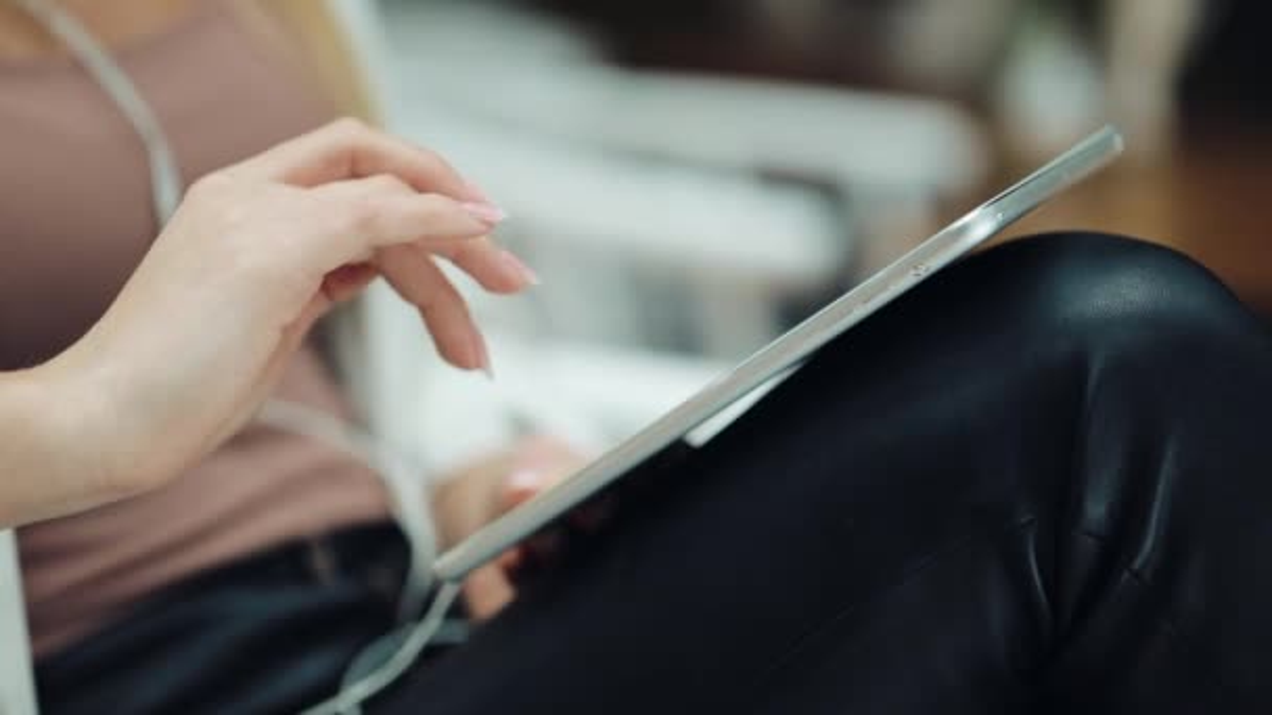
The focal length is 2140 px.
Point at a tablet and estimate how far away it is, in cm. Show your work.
Pixel: (779, 354)
Endpoints: (440, 573), (1118, 134)
Size in the image = sqrt((1118 - 440)^2 + (573 - 134)^2) = 808 px
Actual size ≈ 23.0 cm
Distance from the camera = focal length * actual size / size in the image = 2140 * 23.0 / 808 = 60.9 cm
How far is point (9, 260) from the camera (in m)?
0.745
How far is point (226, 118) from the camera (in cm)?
83.6
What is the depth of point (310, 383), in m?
0.848
